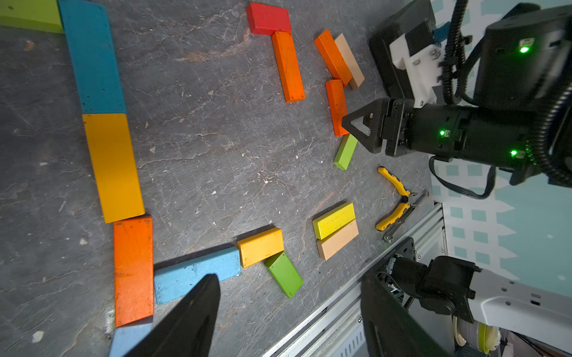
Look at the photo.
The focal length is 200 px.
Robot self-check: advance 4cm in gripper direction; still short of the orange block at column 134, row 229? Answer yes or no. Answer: yes
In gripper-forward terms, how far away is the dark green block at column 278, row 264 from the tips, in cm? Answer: roughly 12.7cm
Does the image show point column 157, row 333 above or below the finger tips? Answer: below
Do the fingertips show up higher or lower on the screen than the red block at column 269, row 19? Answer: lower
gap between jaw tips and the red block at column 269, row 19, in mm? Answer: roughly 304mm
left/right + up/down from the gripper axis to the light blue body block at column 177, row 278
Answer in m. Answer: 0.113m left / 0.094m down
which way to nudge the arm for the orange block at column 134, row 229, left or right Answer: left
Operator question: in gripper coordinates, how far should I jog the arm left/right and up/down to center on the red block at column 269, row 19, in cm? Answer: 2.6cm left / 14.1cm up
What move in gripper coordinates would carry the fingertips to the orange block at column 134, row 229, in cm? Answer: 14.3cm left / 4.0cm down / 8.1cm forward
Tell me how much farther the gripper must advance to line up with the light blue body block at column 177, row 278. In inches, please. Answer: roughly 2.9in
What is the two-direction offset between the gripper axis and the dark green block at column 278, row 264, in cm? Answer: 1.2cm left / 13.8cm down
